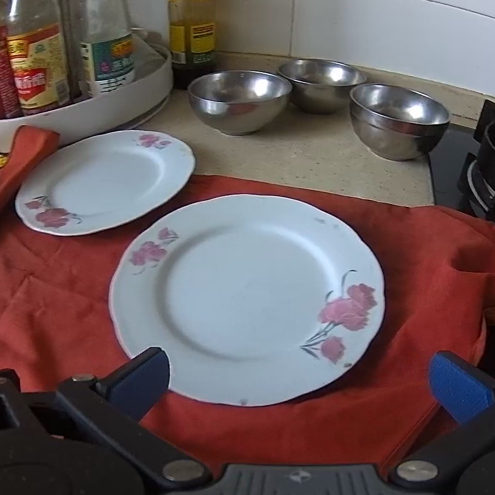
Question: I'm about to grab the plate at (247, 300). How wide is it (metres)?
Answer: Around 0.177 m across.

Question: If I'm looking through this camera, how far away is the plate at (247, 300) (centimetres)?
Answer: That's 25.4 cm.

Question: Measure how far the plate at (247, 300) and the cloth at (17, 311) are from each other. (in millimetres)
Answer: My estimate is 169 mm.

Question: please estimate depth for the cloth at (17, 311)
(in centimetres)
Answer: 23.0 cm or so.

